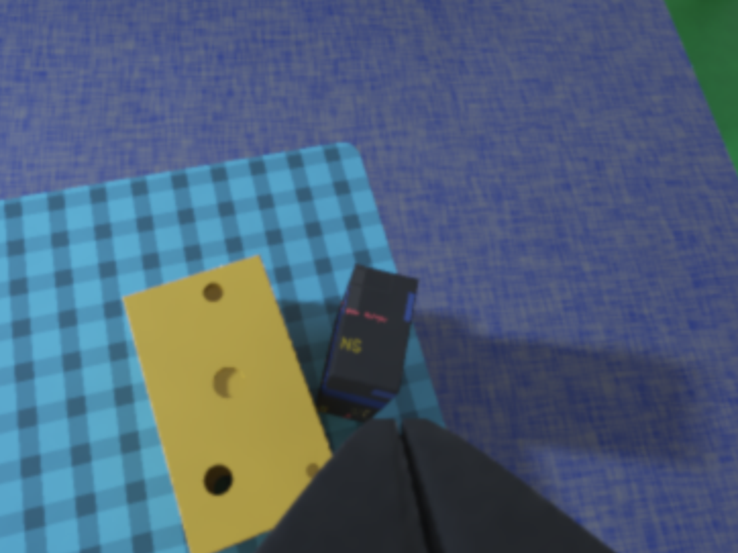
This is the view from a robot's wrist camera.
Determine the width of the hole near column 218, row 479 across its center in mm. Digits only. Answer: 12
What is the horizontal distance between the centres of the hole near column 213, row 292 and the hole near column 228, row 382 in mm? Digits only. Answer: 43
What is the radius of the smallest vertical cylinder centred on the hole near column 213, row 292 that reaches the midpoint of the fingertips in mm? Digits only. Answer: 101
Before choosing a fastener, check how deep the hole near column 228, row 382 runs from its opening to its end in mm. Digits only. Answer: 4
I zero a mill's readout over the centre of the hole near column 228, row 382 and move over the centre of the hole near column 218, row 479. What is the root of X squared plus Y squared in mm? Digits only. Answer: 41
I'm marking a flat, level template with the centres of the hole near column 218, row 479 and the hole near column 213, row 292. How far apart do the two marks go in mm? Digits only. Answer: 83
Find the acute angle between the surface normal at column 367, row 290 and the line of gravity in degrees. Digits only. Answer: 0
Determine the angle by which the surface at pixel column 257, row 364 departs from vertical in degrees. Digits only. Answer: 90
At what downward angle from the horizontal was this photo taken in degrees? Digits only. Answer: 68
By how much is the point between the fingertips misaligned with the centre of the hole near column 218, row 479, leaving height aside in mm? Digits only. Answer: 45
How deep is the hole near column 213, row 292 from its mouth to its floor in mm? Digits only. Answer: 6
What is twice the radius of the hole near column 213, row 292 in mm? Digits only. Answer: 10
